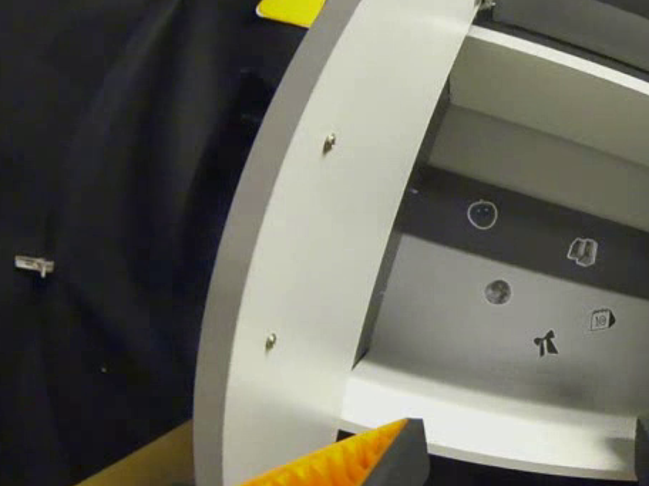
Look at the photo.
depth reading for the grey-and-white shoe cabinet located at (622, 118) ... 44.1 cm.
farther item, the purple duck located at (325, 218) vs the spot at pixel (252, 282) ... Not visible.
